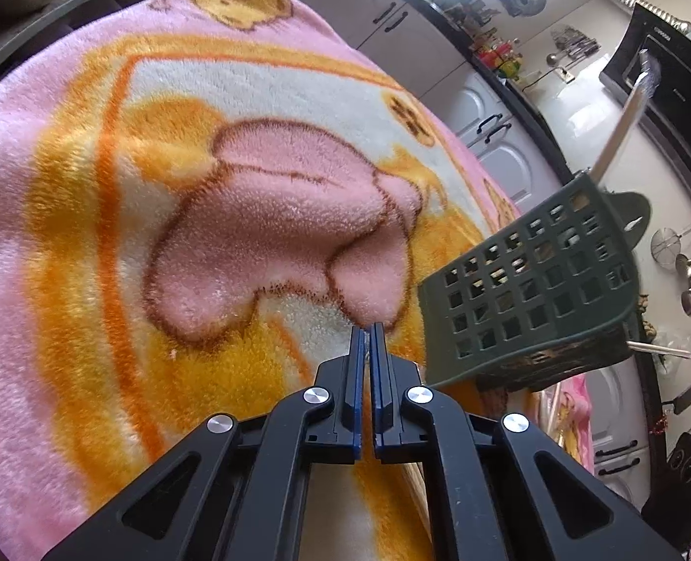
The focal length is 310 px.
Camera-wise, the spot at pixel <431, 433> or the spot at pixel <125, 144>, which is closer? It looks like the spot at pixel <431, 433> is nearer.
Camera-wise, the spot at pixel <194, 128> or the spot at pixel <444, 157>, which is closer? It looks like the spot at pixel <194, 128> is nearer.
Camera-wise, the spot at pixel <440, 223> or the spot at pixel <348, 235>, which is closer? It looks like the spot at pixel <348, 235> is nearer.
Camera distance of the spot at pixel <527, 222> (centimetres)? Around 13.5 cm.
